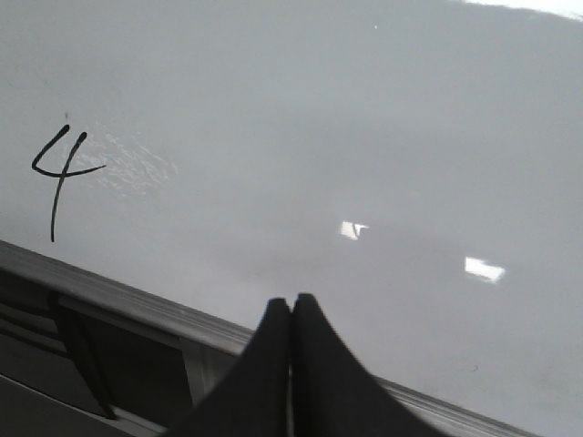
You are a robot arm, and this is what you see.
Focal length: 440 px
<question>how far is the spot at column 274, row 301 from the spot at column 183, row 330 in real life
Roughly is fine.</question>
<answer>0.21 m.</answer>
<question>Estimate the distance that separates the spot at column 393, row 391 and the spot at column 471, row 182. Roughly is fine.</question>
<answer>0.13 m.</answer>
<question>How far away from the viewer does the spot at column 162, row 228 sit? Roughly is fine.</question>
<answer>0.30 m.</answer>
